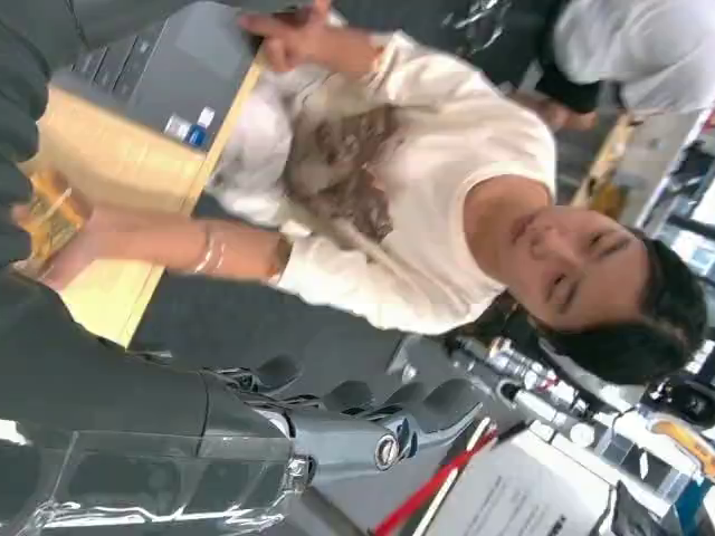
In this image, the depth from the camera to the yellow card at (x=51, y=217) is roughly 0.42 m.
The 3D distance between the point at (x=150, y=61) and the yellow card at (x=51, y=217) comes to 0.16 m.
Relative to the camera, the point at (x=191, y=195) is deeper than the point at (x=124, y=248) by 0.10 m.
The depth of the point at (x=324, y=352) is 2.74 m.
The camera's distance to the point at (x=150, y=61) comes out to 0.44 m.
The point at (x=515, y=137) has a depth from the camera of 0.72 m.
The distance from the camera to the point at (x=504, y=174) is 0.70 m.
